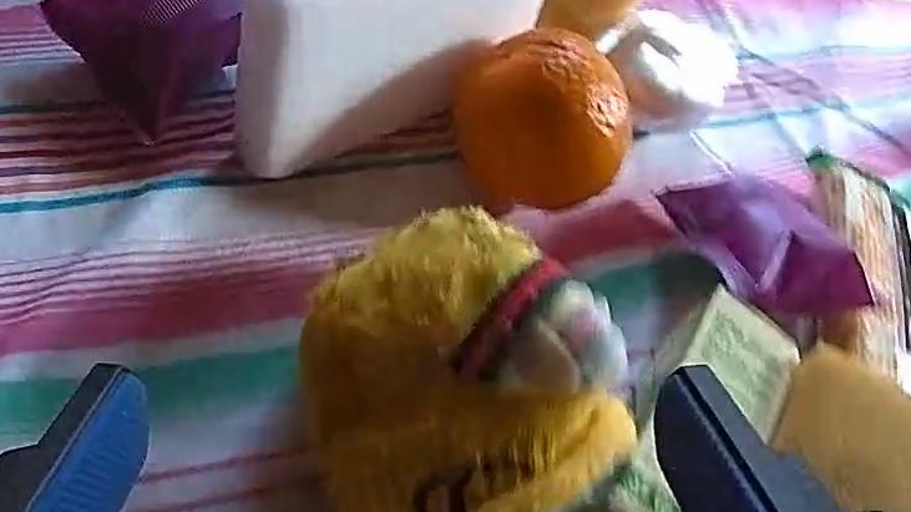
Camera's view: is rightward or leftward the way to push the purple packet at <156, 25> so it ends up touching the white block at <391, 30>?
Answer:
rightward
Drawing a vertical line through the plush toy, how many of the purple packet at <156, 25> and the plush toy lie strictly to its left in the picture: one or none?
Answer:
one
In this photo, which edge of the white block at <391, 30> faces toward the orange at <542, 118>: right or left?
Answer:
right
